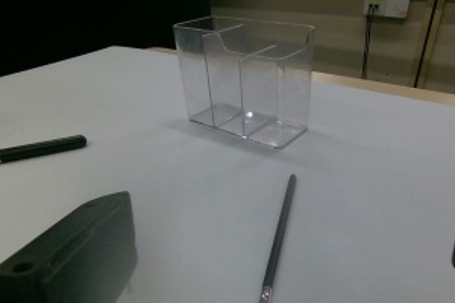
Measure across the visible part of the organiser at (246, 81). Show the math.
Actual span ≈ 13.1 cm
Edges: (182, 78), (309, 86)
Apparent span = √((309 - 182)² + (86 - 78)²) = 127 px
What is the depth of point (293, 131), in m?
0.320
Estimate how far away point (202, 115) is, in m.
0.353
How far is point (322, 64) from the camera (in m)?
1.537
